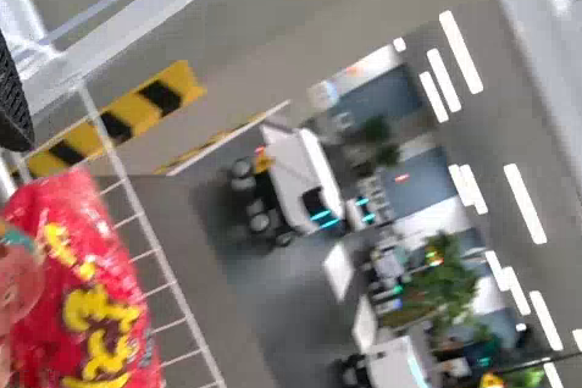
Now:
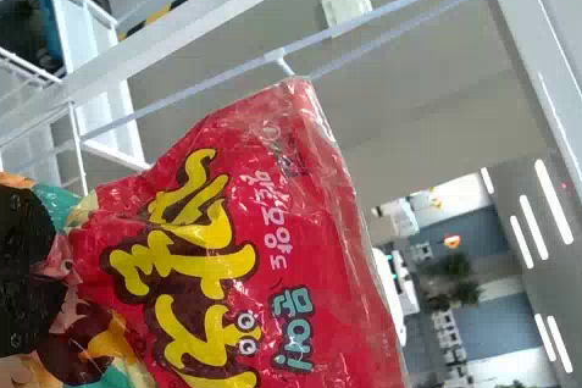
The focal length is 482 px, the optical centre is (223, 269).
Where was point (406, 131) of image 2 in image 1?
[331, 11]
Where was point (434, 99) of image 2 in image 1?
out of view
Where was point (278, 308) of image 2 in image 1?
moved
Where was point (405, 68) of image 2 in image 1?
out of view
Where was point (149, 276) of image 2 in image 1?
moved
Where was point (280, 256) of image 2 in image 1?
moved
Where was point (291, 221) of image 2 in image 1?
moved
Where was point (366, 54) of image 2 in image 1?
out of view
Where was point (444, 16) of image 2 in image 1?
out of view
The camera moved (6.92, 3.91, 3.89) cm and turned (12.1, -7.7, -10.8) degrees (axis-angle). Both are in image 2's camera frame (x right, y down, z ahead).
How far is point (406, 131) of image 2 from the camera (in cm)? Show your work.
Same point in image 1: (331, 11)
Lens distortion: small
Without the rotation = (331, 11) rotated by (-12.1, 7.7, 10.8) degrees = (426, 151)
Disparity in x = 426 − 406 = 20 px
Pixels from centre = 426 − 223 = 203 px
Depth = (focal length × move right − pixels from centre × move ahead) / disparity = (482 × 6.92 − 203 × 3.89) / 20 = (3335.44 − 789.67) / 20 = 2545.77 / 20 = 127.3 cm
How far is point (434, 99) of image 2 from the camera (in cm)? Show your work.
Same point in image 1: out of view, so can't triangulate
Depth by eye ≈ 116.6 cm
